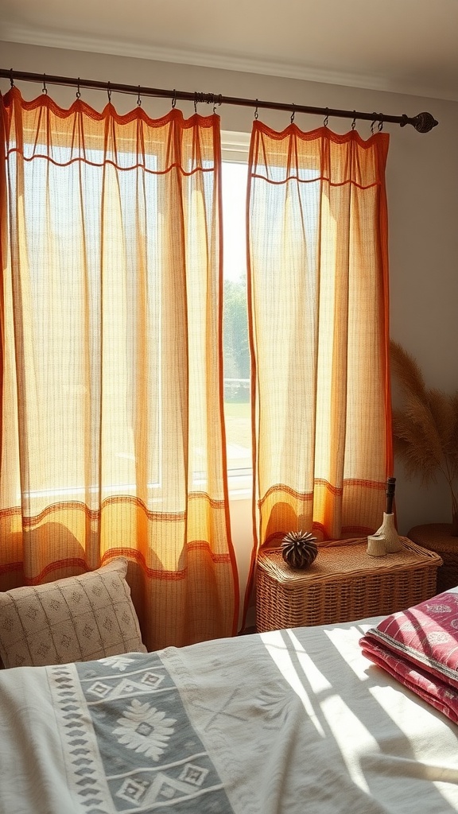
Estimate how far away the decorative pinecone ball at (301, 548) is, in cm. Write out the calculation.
Edge pixels: (299, 531), (299, 570)
Physical size: about 14.9 cm
Size in the image = 570 - 531 = 39 px
Focal length: about 690 px
Depth = focal length * physical size / size in the image = 690 * 14.9 / 39 = 263.6 cm
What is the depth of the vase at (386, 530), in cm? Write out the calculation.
Edge pixels: (384, 512), (392, 553)
Physical size: about 17.1 cm
Size in the image = sqrt((392 - 384)^2 + (553 - 512)^2) = 42 px
Depth = focal length * physical size / size in the image = 690 * 17.1 / 42 = 280.9 cm
